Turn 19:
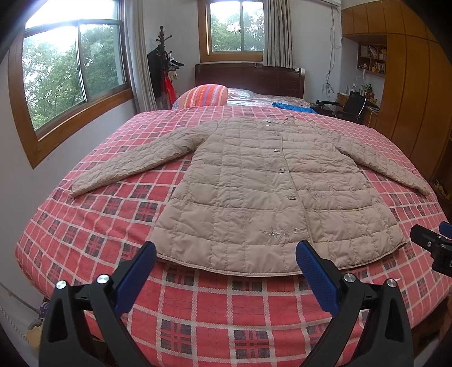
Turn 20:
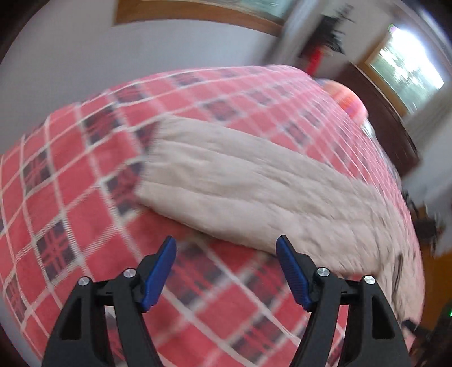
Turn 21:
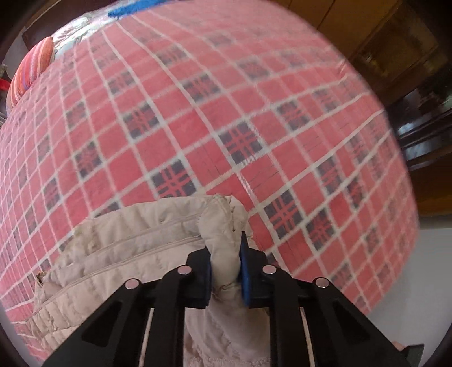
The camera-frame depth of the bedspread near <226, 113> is 18.5 cm.
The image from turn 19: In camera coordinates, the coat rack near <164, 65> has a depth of 176.3 cm.
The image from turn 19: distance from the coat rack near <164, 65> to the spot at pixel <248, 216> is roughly 243.4 cm
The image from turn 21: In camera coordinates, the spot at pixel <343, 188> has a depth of 20.0 cm.
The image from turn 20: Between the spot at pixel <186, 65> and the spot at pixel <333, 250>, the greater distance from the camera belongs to the spot at pixel <186, 65>.
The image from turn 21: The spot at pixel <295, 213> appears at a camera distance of 18.2 cm.
